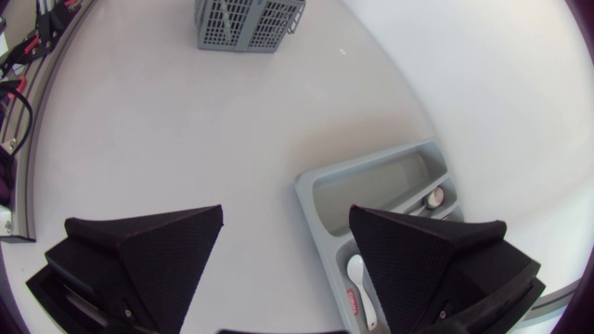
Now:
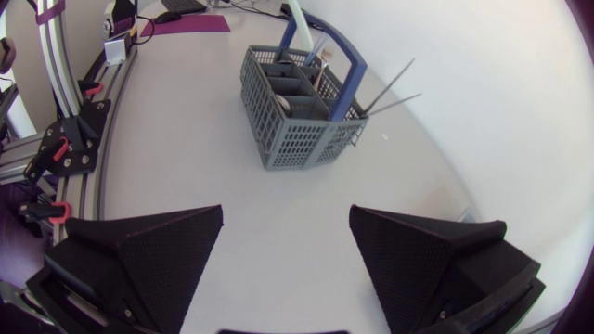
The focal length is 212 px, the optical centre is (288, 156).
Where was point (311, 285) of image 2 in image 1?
[214, 156]
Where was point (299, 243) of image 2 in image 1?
[212, 111]
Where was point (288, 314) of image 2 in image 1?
[180, 184]
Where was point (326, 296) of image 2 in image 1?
[230, 174]
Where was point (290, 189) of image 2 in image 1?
[217, 66]
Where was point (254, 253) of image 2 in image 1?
[162, 114]
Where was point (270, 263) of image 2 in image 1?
[175, 125]
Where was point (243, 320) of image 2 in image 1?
[131, 183]
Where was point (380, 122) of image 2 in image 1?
[341, 41]
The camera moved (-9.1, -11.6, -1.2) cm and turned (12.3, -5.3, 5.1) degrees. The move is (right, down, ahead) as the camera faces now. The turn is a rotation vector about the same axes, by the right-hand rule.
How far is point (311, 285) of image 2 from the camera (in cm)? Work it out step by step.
Same point in image 1: (214, 156)
Lens distortion: too large to triangulate
Depth ≈ 24.5 cm
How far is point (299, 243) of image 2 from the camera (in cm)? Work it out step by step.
Same point in image 1: (212, 111)
Lens distortion: too large to triangulate
Depth ≈ 28.0 cm
